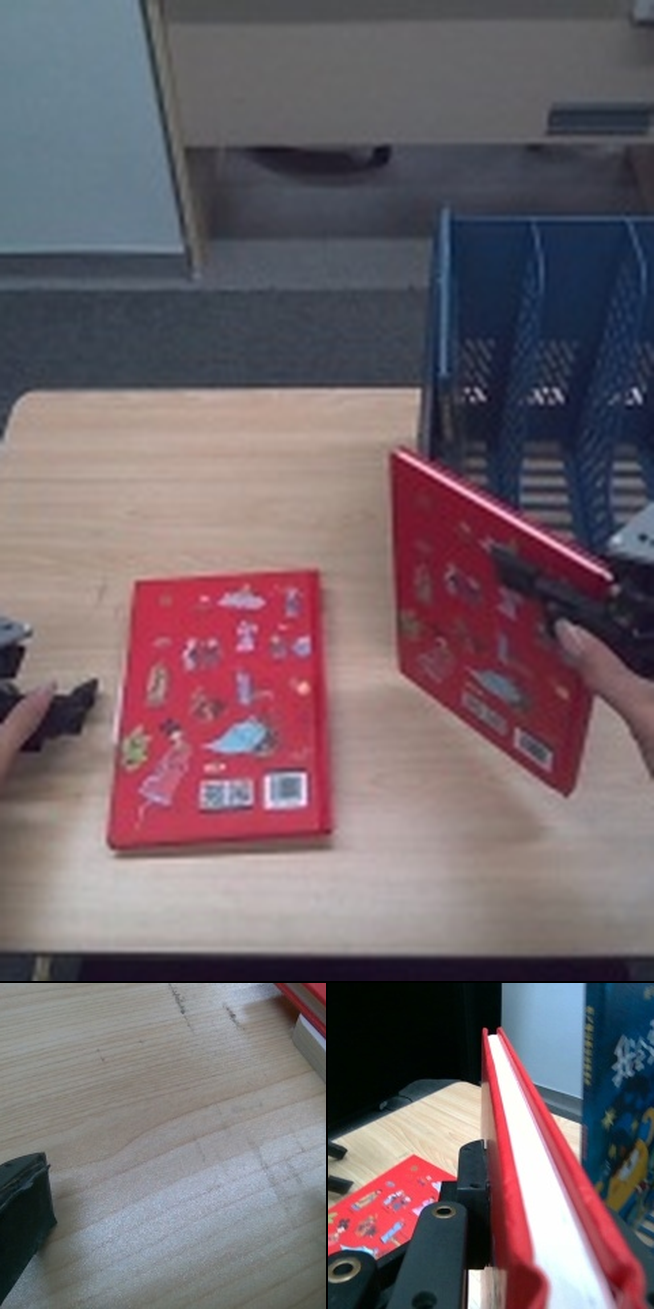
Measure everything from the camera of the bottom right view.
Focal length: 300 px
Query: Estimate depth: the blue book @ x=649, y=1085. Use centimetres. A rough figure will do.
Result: Roughly 26 centimetres
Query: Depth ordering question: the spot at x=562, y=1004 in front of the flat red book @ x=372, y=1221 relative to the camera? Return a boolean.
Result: False
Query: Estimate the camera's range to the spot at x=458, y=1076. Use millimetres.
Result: Roughly 1828 millimetres
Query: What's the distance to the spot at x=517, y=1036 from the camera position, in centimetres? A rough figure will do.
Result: Roughly 182 centimetres
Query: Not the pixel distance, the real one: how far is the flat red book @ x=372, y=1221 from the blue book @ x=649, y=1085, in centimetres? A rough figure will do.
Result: Roughly 34 centimetres
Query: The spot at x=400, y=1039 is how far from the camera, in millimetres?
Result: Roughly 1600 millimetres
